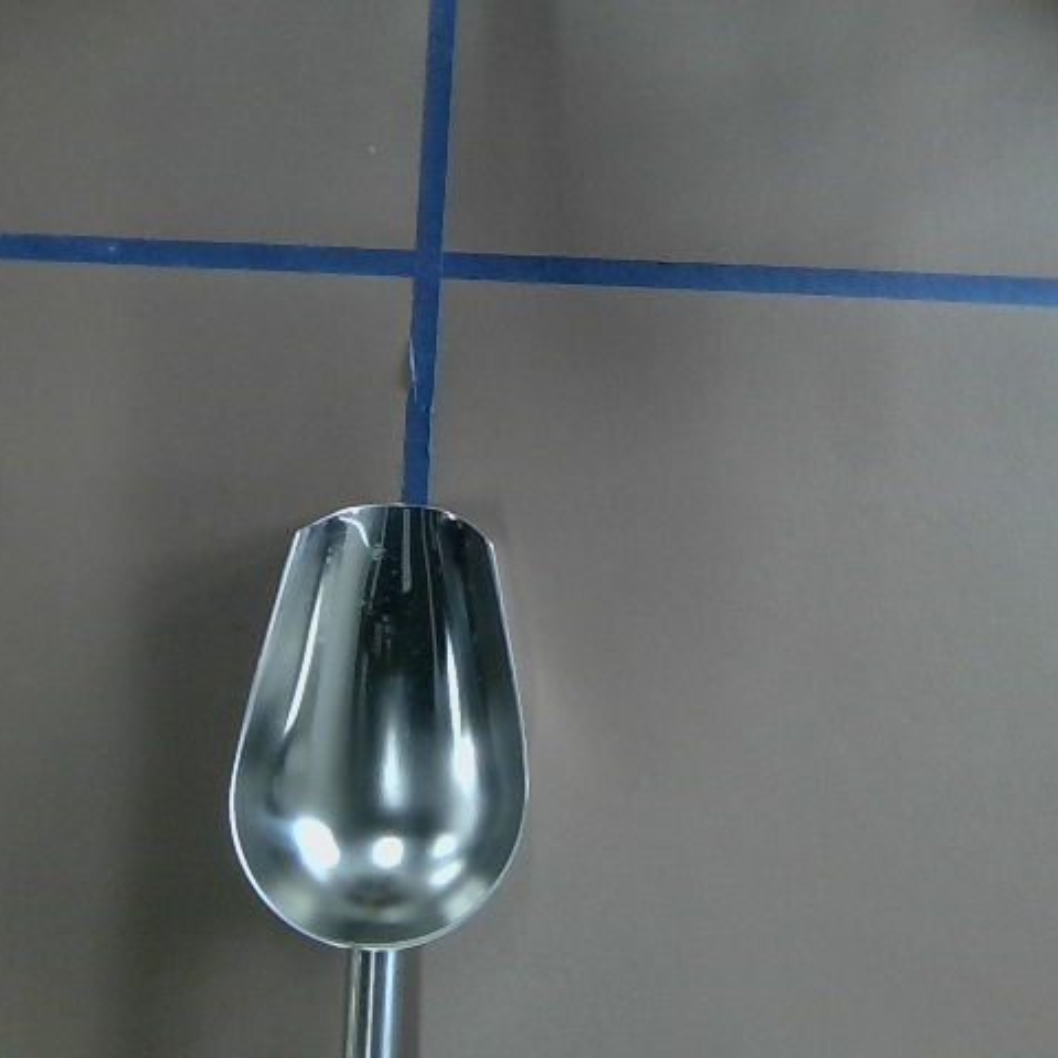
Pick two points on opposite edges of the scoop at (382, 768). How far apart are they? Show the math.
Physical size ≈ 15.0 cm
Edges: (348, 949), (433, 507)
Size in the image = √((433 − 348)² + (949 − 507)²) = 450 px
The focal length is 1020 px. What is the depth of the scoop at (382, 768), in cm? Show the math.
Distance = focal length × physical size / size in the image = 1020 × 15.0 / 450 = 34.0 cm
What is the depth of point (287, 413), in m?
0.381
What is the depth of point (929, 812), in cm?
37.3
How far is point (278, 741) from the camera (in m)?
0.345
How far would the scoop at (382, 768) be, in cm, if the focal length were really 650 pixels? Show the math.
Distance = focal length × physical size / size in the image = 650 × 15.0 / 450 = 21.7 cm
